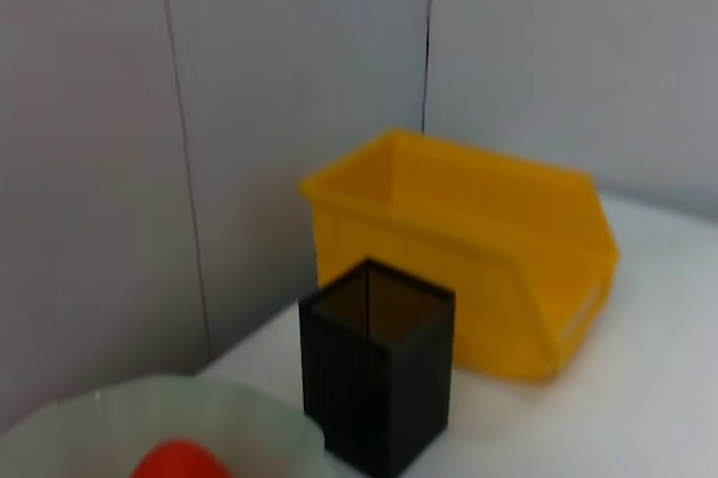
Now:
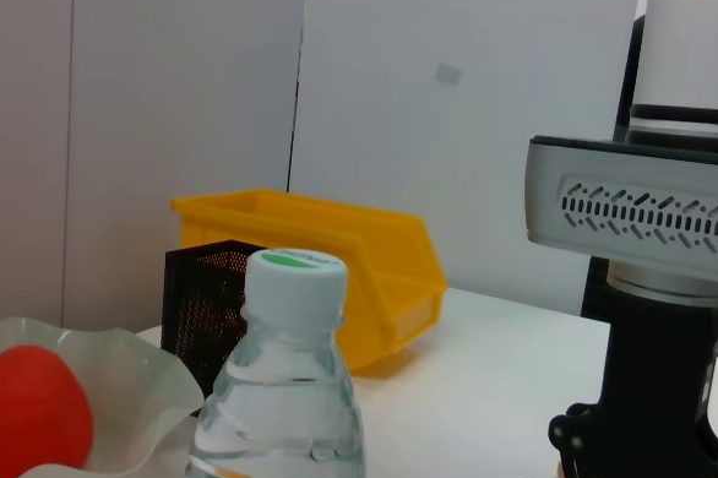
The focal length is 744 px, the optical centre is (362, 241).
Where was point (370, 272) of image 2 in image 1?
[531, 289]
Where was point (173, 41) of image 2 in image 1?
out of view
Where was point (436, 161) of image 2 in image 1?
[604, 48]
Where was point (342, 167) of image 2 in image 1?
[487, 58]
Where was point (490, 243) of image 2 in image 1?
[669, 145]
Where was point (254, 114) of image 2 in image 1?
[381, 17]
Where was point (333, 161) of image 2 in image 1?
[476, 51]
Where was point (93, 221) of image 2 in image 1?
[219, 204]
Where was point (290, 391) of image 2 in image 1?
out of view
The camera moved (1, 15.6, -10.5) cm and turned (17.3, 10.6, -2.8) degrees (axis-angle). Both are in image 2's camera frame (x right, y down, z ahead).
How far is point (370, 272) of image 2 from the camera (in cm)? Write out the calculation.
Same point in image 1: (531, 289)
Lens distortion: small
Without the rotation = (531, 289) rotated by (-17.3, -10.6, 2.8) degrees = (388, 528)
Disparity in y = 528 − 272 = 256 px
Pixels from centre = 528 − 241 = 287 px
Depth = (focal length × move down − pixels from centre × move ahead) ÷ disparity = (744 × 15.6 − 287 × (-10.5)) ÷ 256 = (11606.4 − (-3013.5)) ÷ 256 = 14619.9 ÷ 256 = 57.1 cm
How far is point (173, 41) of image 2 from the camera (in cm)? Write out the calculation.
Same point in image 1: out of view, so can't triangulate
Estimated depth ≈ 71.1 cm
